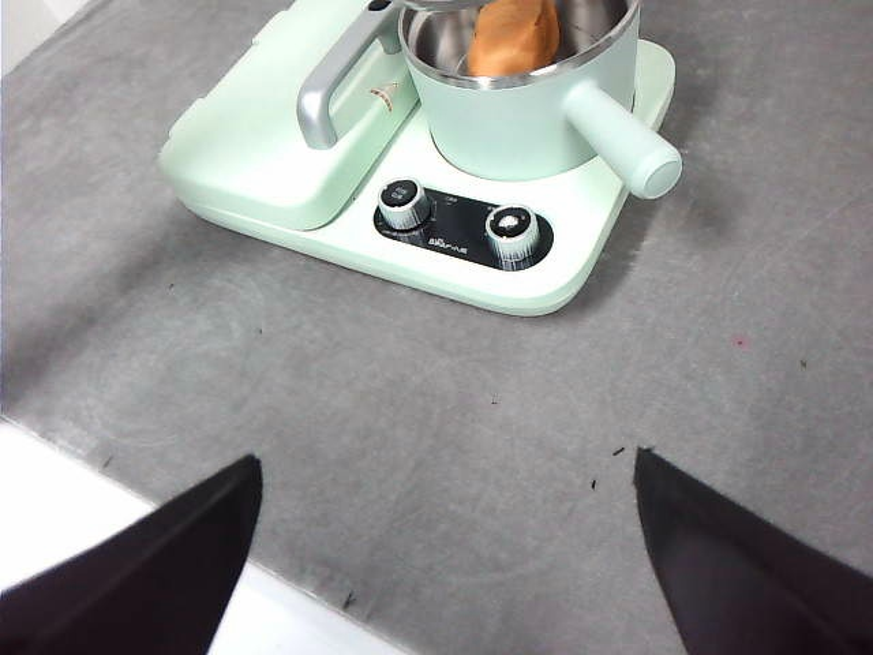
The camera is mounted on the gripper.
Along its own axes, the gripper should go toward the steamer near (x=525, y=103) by 1.9 in to the right and 2.5 in up.
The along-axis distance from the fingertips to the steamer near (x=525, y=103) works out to 11.6 in.
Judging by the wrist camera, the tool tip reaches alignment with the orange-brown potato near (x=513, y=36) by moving up.
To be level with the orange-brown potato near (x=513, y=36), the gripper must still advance 13.0 in.
